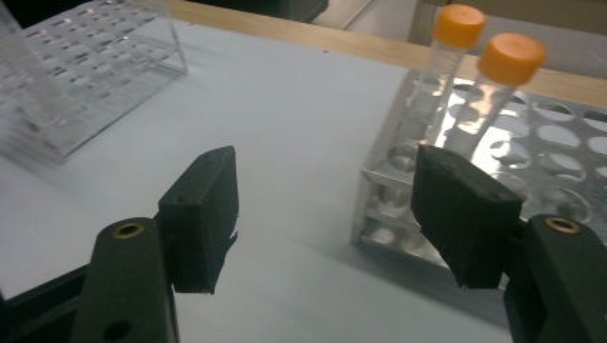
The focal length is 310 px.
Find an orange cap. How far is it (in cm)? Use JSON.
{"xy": [513, 56], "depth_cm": 11.3}
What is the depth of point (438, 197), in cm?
8.7
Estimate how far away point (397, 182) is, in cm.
14.7
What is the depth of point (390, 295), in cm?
18.2
